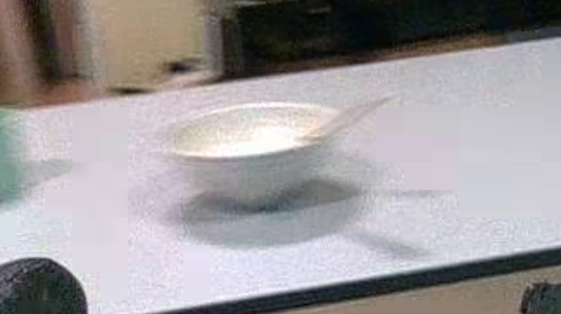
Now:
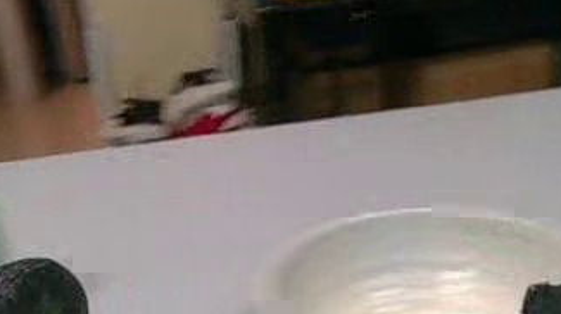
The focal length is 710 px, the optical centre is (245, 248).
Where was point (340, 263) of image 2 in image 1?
[239, 127]
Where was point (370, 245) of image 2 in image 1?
[259, 118]
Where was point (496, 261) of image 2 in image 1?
[334, 122]
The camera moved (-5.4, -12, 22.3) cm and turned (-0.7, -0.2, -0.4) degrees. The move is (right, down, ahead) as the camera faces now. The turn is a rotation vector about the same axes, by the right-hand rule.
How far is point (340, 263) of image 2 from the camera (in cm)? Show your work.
In image 1: (239, 127)
Lens distortion: small
With the camera's turn undone = (239, 127) rotated by (0.7, 0.2, 0.4) degrees = (242, 118)
Parallax in y = 118 - 263 = -145 px
Pixels from centre = 118 - 248 = -130 px
Depth = (focal length * move down - pixels from centre * move ahead) / parallax = (710 * (-12) - (-130) * 22.3) / (-145) = (-8520 - (-2899)) / (-145) = -5621 / (-145) = 38.8 cm
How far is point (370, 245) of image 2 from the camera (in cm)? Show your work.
In image 1: (259, 118)
Lens distortion: small
With the camera's turn undone = (259, 118) rotated by (0.7, 0.2, 0.4) degrees = (262, 109)
Parallax in y = 109 - 245 = -136 px
Pixels from centre = 109 - 248 = -139 px
Depth = (focal length * move down - pixels from centre * move ahead) / parallax = (710 * (-12) - (-139) * 22.3) / (-136) = (-8520 - (-3099.7)) / (-136) = -5420.3 / (-136) = 39.9 cm
